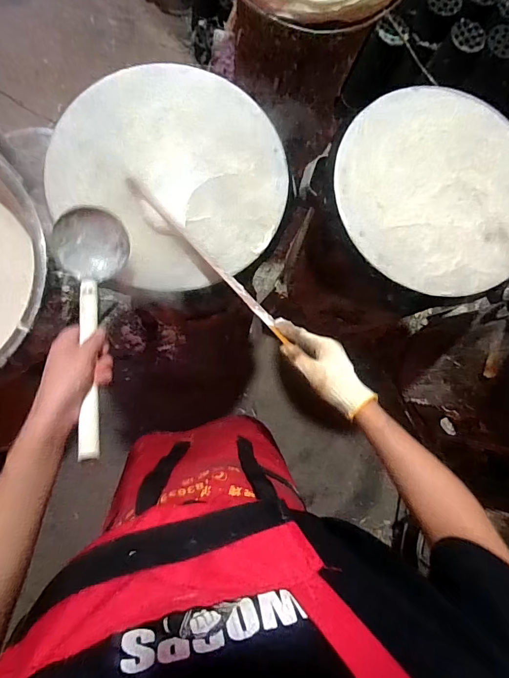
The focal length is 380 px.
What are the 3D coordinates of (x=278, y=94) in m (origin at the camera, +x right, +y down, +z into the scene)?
(0.055, -0.567, 0.889)

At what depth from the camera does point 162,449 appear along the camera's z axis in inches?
31.99

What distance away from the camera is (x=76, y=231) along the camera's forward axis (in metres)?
0.513

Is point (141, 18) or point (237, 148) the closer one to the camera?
point (237, 148)

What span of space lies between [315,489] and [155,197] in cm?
122.8

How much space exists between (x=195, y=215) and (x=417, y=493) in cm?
49.9

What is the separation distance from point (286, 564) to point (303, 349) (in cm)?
30.3

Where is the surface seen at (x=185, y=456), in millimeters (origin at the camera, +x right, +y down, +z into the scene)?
(-121, 209, 679)

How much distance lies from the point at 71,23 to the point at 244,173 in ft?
4.663

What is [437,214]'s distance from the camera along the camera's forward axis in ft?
2.143

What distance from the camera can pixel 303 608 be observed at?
0.269 metres

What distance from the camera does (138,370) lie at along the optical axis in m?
1.427

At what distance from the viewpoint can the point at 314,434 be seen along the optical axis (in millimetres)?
1453

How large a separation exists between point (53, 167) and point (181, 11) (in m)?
1.356

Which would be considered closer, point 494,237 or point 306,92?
point 494,237

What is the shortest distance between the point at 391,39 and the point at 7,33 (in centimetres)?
138.8

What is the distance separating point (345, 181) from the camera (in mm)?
650

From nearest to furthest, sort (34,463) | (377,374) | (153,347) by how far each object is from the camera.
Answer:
(34,463)
(377,374)
(153,347)

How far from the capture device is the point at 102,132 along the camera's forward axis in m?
0.603

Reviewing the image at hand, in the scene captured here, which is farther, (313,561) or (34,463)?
(34,463)

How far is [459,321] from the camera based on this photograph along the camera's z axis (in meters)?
1.028

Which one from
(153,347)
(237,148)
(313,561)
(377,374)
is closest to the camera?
(313,561)

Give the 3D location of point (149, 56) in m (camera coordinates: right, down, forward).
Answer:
(-0.410, -1.102, 1.498)
